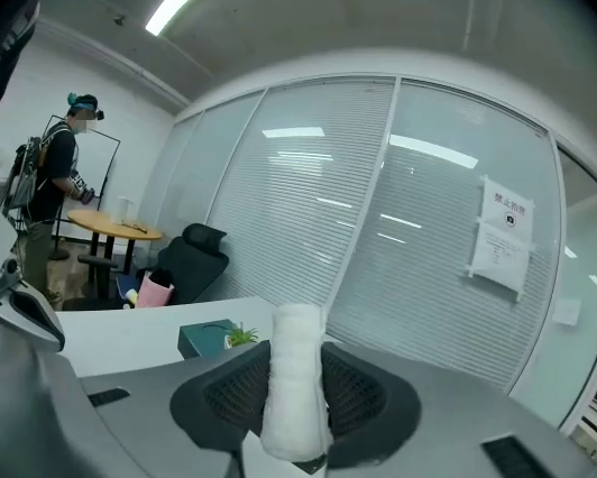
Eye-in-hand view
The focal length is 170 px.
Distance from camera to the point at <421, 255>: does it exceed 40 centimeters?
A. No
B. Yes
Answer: B
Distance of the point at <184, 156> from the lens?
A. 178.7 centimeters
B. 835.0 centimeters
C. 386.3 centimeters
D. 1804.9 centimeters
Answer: A
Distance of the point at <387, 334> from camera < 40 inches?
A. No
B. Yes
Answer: B
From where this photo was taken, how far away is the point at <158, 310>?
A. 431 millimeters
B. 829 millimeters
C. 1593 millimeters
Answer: A
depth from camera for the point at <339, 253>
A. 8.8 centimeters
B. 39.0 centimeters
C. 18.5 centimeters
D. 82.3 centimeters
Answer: D
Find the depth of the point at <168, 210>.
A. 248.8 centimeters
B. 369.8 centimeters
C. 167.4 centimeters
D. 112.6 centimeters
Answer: C
